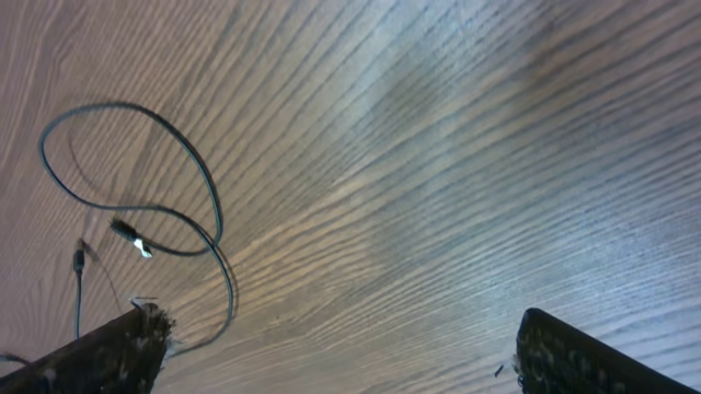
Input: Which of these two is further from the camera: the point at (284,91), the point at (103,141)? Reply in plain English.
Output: For the point at (284,91) versus the point at (103,141), the deeper object is the point at (103,141).
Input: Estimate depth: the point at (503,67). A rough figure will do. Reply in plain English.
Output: The camera is separated from the point at (503,67) by 0.18 m.
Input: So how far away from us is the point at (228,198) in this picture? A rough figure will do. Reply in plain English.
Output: The distance between the lens and the point at (228,198) is 0.27 m.
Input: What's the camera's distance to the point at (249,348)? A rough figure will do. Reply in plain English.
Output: Along the camera's viewing axis, the point at (249,348) is 0.35 m out.
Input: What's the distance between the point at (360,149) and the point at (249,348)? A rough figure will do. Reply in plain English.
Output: A string stretched from the point at (360,149) to the point at (249,348) would measure 0.24 m.
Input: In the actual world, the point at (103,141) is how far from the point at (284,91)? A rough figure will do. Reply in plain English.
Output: Between the point at (103,141) and the point at (284,91), the distance is 0.18 m.
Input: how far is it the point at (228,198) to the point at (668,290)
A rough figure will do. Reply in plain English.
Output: The distance from the point at (228,198) to the point at (668,290) is 0.28 m.
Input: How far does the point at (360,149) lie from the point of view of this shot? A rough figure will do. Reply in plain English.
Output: As far as I can tell, the point at (360,149) is 0.22 m from the camera.
